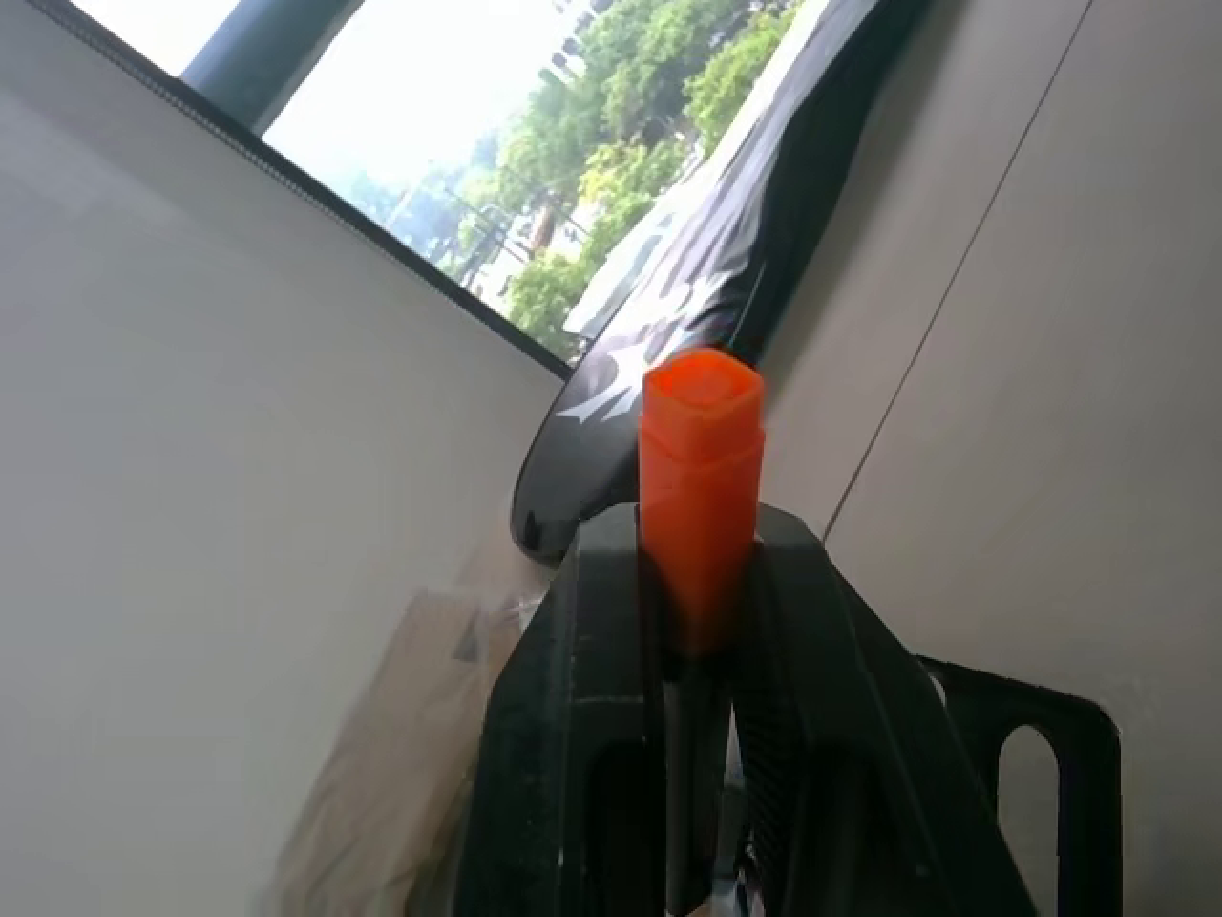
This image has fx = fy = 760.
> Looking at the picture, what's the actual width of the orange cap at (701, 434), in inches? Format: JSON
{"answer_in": 0.5}
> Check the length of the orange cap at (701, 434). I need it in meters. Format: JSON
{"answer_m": 0.032}
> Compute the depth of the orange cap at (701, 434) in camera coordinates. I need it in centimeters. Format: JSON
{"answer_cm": 6.8}
